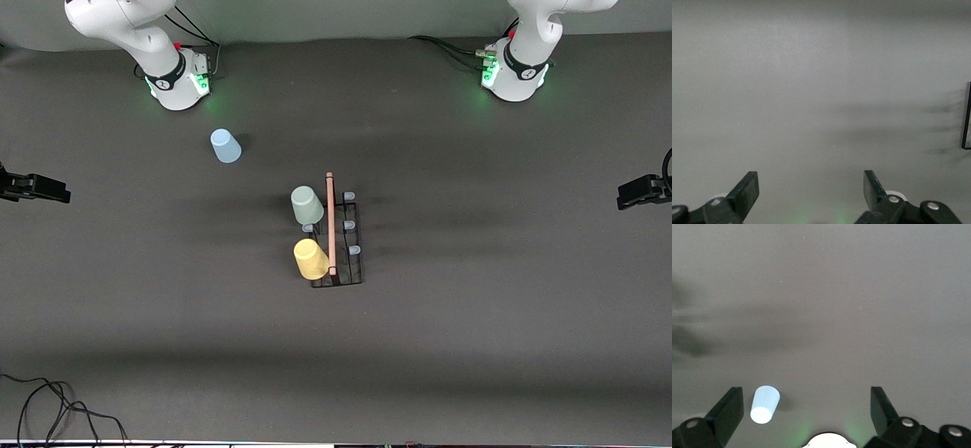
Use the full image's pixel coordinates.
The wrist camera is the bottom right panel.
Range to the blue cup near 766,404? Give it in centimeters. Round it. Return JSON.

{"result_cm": 59}

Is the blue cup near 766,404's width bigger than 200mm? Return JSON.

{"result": false}

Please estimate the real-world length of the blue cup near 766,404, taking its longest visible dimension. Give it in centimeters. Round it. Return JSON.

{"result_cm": 11}

